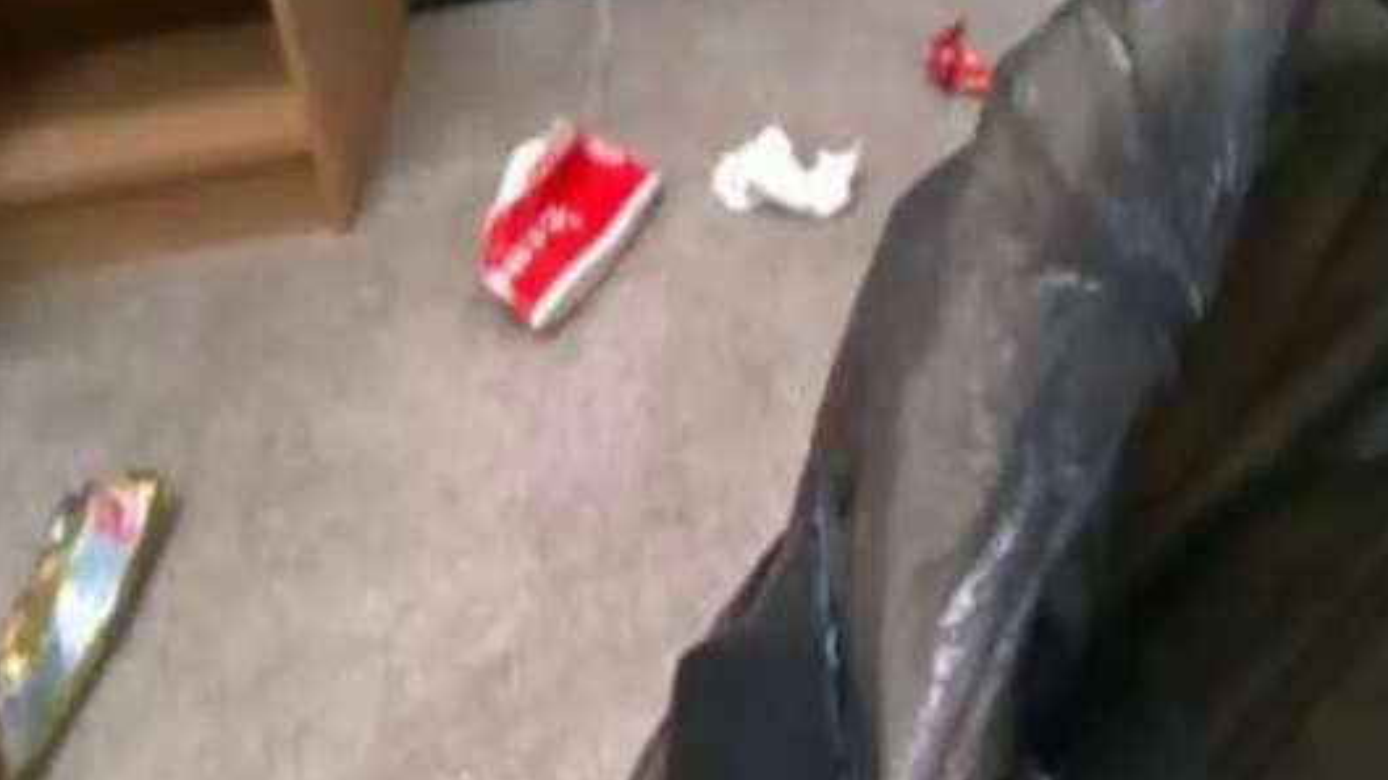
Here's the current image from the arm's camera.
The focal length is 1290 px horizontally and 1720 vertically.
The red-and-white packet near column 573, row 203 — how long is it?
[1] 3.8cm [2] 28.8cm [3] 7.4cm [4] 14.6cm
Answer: [4] 14.6cm
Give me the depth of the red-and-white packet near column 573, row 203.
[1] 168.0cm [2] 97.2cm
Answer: [2] 97.2cm
